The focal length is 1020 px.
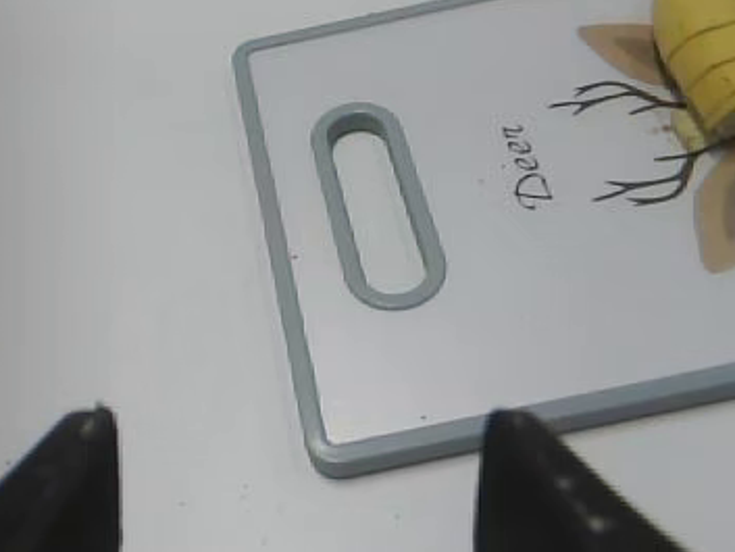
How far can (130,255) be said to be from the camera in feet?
1.357

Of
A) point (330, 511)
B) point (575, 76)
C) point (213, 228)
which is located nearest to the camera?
point (330, 511)

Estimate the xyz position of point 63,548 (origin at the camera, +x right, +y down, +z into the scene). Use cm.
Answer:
(-2.8, 2.5, 9.4)

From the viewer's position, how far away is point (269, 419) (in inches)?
14.46

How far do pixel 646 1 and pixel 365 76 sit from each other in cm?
13.2

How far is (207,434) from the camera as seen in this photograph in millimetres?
366

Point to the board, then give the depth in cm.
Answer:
[544, 330], 37.7 cm

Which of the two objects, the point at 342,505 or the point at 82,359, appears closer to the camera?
the point at 342,505

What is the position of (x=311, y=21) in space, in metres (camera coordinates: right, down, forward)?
(-0.027, -0.123, 0.489)

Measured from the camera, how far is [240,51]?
0.472m

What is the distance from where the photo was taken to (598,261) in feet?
1.287

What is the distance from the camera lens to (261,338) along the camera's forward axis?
0.387 metres

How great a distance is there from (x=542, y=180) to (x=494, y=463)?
12.39 inches

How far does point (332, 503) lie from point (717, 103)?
0.210 m

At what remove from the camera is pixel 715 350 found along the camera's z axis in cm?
36.9

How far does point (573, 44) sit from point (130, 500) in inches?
10.67

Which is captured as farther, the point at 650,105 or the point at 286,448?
the point at 650,105

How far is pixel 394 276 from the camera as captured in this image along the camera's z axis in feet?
1.297
